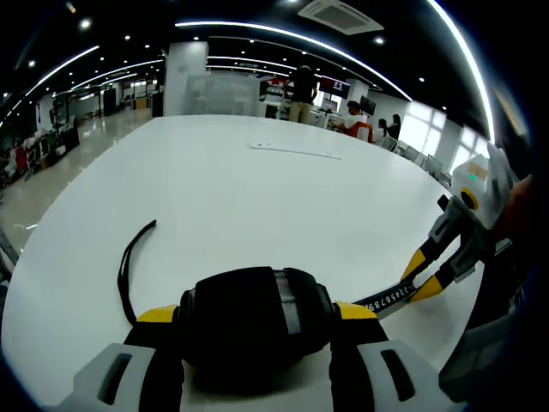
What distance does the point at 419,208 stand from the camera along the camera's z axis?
1.269 feet

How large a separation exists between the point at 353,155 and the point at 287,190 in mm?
482

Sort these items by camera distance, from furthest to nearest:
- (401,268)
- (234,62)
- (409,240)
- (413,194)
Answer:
(234,62)
(413,194)
(409,240)
(401,268)

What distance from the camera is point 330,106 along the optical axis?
13.769ft

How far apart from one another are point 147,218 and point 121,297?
113mm

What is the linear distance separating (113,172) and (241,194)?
11.27 inches

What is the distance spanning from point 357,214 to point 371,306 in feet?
0.59

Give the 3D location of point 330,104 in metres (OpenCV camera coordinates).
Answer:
(1.868, -3.221, 4.213)

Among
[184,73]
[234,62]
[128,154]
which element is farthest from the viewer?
[234,62]

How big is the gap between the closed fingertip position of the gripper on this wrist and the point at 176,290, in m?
0.09

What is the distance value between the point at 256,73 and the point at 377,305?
6.94 metres

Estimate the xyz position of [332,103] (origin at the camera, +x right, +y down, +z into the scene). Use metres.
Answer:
(1.933, -3.274, 4.224)

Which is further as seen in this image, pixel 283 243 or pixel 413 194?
pixel 413 194

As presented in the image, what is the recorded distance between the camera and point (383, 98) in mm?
4662

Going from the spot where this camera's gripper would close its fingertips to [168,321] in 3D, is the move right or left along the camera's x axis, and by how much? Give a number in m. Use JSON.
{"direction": "left", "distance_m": 0.055}

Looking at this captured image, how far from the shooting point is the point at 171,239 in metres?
0.18

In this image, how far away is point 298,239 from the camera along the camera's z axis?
0.712ft

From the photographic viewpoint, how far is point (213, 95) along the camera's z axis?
92.5 cm

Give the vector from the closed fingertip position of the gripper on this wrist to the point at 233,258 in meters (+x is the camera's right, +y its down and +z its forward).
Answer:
(-0.035, -0.017, 0.065)

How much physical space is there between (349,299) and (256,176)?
25.4 cm

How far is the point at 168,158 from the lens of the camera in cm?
34.3

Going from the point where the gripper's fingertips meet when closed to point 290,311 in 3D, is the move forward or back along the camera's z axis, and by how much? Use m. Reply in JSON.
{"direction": "back", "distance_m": 0.042}

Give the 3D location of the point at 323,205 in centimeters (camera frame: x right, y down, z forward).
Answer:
(9.6, -2.0, 28.7)

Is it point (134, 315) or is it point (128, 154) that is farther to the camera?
point (128, 154)

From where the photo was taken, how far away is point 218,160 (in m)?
0.36

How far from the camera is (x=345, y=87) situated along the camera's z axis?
175.73 inches

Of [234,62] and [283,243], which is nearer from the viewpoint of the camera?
[283,243]
